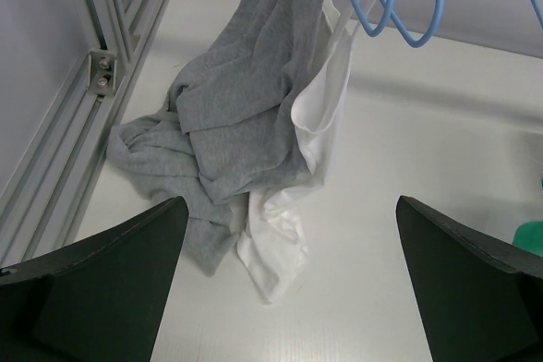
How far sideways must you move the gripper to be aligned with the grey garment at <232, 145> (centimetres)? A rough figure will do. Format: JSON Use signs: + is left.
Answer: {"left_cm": 7}
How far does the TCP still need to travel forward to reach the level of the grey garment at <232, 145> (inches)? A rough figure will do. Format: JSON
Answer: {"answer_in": 7}
